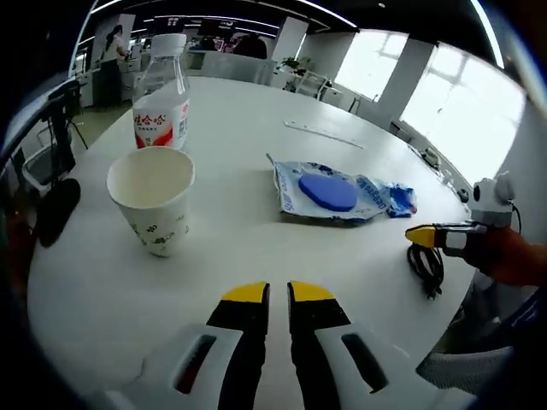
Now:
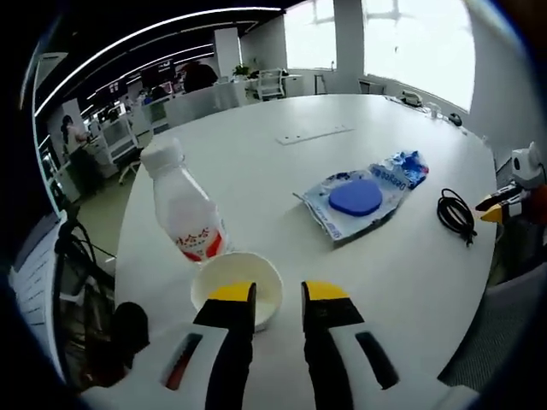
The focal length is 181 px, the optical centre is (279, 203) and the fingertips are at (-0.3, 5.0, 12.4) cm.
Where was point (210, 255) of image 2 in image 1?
[153, 145]
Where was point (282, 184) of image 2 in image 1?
[262, 150]
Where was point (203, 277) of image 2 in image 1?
[134, 159]
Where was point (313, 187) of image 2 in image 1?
[290, 161]
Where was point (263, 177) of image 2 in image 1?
[251, 138]
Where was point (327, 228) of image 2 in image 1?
[282, 197]
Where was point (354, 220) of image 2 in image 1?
[315, 207]
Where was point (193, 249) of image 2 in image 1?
[144, 134]
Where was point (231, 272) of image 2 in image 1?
[160, 168]
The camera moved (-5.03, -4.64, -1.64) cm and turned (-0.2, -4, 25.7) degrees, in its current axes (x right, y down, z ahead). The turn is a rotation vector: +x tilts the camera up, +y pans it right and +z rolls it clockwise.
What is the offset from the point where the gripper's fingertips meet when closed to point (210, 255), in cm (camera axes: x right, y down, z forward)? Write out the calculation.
Same point in image 1: (153, 145)
Lens distortion: significant, but it mostly cancels in the depth
Without the rotation = (153, 145) rotated by (0.2, 4, -25.7) degrees = (159, 202)
Disparity in y = 202 - 255 = -53 px
Pixels from centre = 202 - 203 = -1 px
Depth = (focal length * move down - pixels from centre * move ahead) / disparity = (181 * (-4.64) - (-1) * (-1.64)) / (-53) = (-839.84 - 1.64) / (-53) = -841.48 / (-53) = 15.9 cm
Right of the camera ≈ -6.6 cm
Down from the camera ≈ 5.0 cm
Offset = (right, down, depth) - fingertips = (-6.6, 5.0, 15.9) - (-0.3, 5.0, 12.4) = (-6.3, 0.0, 3.5) cm
Between the fingers? no
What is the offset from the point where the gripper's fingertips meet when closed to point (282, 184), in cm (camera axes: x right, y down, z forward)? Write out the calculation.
Same point in image 1: (262, 150)
Lens distortion: small
Without the rotation = (262, 150) rotated by (0.2, 4, -25.7) degrees = (253, 160)
Disparity in x = 253 - 282 = -29 px
Pixels from centre = 253 - 279 = -26 px
Depth = (focal length * move right - pixels from centre * move ahead) / disparity = (181 * (-5.03) - (-26) * (-1.64)) / (-29) = (-910.43 - 42.64) / (-29) = -953.07 / (-29) = 32.9 cm
Right of the camera = (x - centre x) * depth / focal length = (282 - 279) * 32.9 / 181 = 0.5 cm
Down from the camera = (y - centre y) * depth / focal length = (184 - 203) * 32.9 / 181 = -3.5 cm
Offset = (right, down, depth) - fingertips = (0.5, -3.5, 32.9) - (-0.3, 5.0, 12.4) = (0.8, -8.5, 20.5) cm
Between the fingers? no
